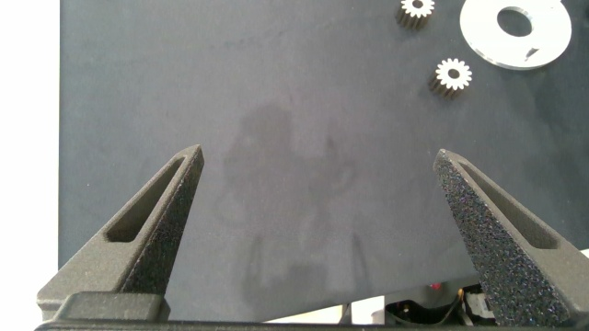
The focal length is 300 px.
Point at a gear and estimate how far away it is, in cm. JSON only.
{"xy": [448, 82], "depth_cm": 35.1}
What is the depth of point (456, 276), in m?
0.320
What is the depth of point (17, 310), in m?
0.312
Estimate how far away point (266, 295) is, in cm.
31.6
